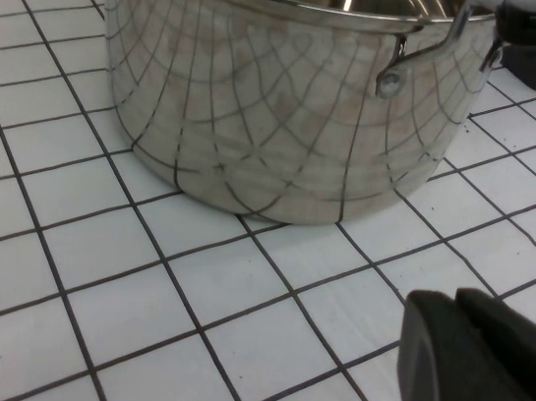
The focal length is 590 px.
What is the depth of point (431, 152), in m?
0.299
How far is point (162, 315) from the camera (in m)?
0.257
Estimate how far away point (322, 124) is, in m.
0.253
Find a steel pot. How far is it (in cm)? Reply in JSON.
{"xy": [296, 80], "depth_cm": 23.8}
